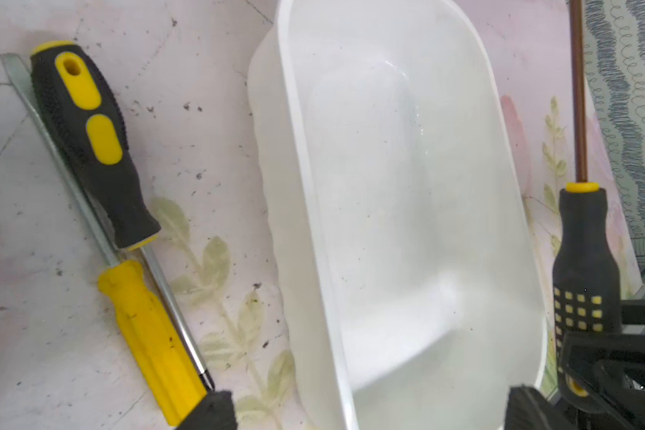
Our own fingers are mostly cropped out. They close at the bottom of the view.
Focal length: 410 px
**Is the yellow-handled screwdriver at (150, 337) less than 60 mm away from the gripper tips or not? Write 1 for yes and 0 for no.**
0

